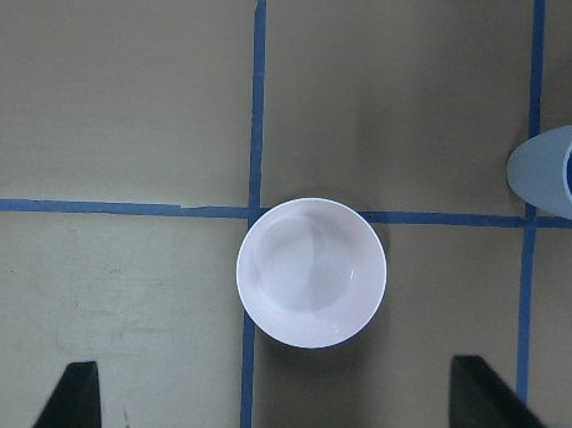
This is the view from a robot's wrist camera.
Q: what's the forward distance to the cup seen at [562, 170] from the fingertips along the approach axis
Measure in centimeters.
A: around 24.2 centimeters
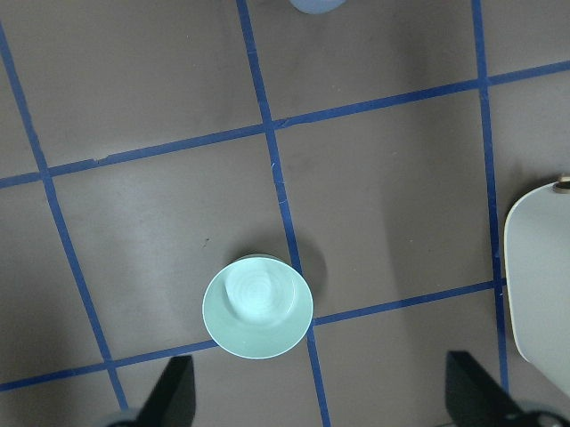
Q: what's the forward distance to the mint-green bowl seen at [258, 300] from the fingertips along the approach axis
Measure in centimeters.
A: around 31.8 centimeters
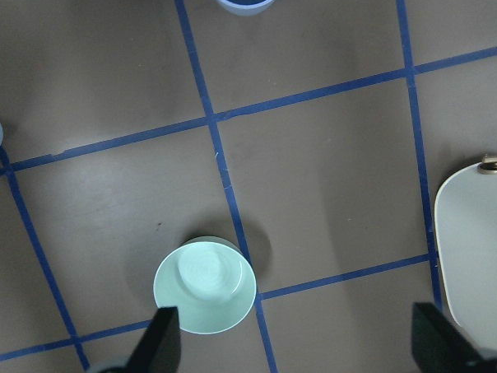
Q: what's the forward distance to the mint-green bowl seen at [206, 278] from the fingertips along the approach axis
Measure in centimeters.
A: around 31.6 centimeters
